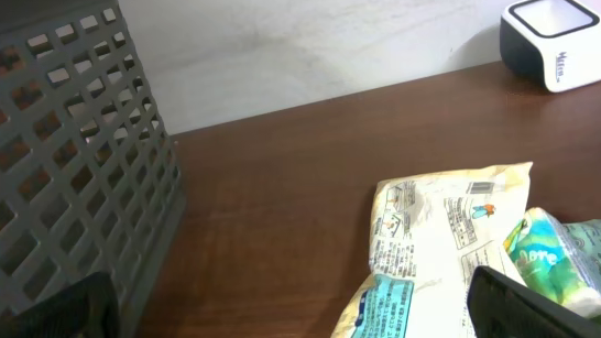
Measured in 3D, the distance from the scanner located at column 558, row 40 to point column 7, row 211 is 0.570 m.
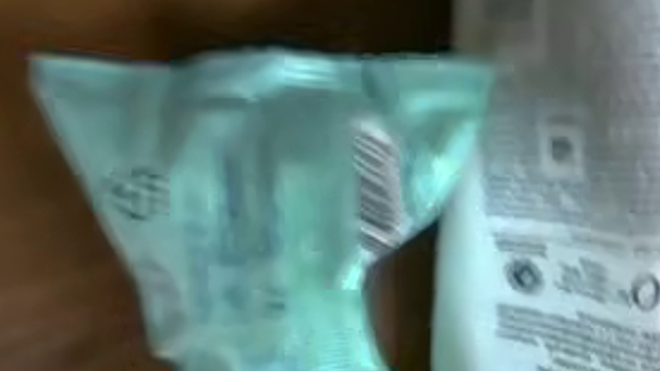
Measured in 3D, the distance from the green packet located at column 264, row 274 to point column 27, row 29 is 0.079 m.
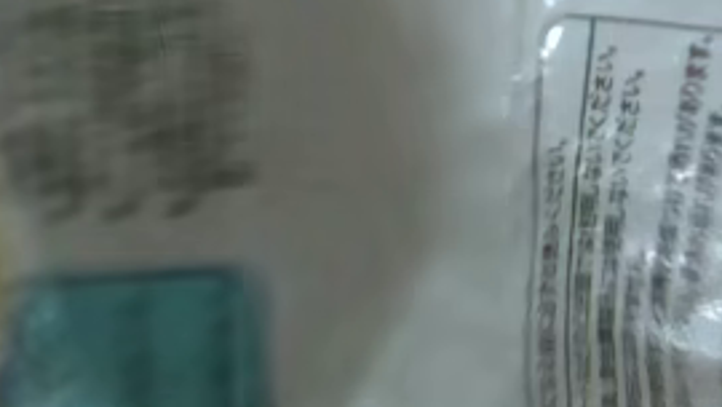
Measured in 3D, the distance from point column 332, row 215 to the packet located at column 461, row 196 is 0.018 m.
